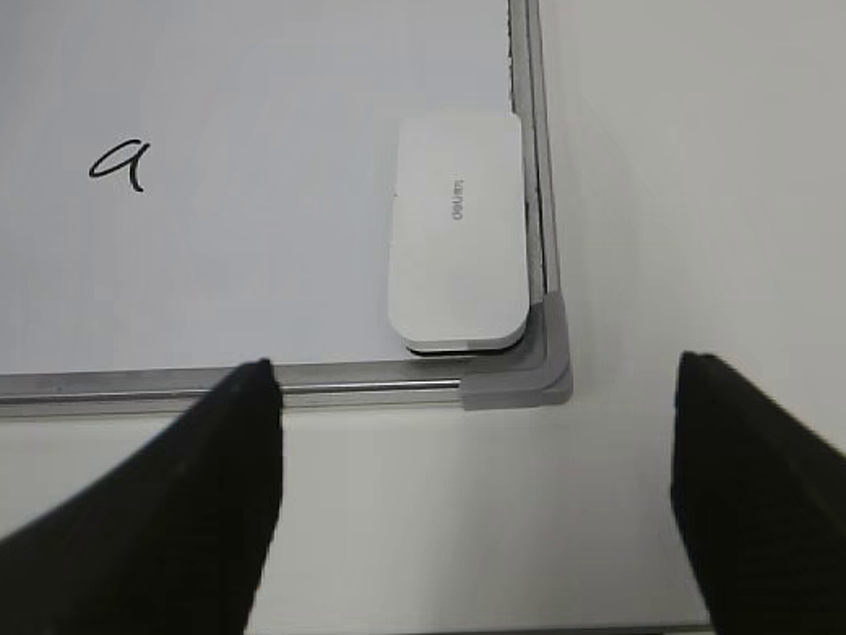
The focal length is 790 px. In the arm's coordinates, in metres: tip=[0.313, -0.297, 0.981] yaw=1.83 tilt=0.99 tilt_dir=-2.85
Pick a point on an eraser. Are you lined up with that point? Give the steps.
Eraser: pixel (457, 229)
Going straight down, the gripper lands at: (494, 616)
Offset right in the image ≈ -0.012 m
Offset up in the image ≈ 0.170 m
Image right, in the arm's axes = (cos(yaw), sin(yaw)) = (cos(1.83), sin(1.83)) = (-0.256, 0.967)
Image up, in the arm's axes = (-sin(yaw), cos(yaw)) = (-0.967, -0.256)
Move = offset right × image right + offset up × image up = -0.012 × (-0.256, 0.967) + 0.170 × (-0.967, -0.256) = (-0.161, -0.055) m
Goal = tip + move = (0.313, -0.297) + (-0.161, -0.055) = (0.152, -0.352) m
Length of the move = √((-0.161)² + (-0.055)²) = 0.170 m
Lined up (within 0.02 m)? 0.170 ≥ 0.02, so no
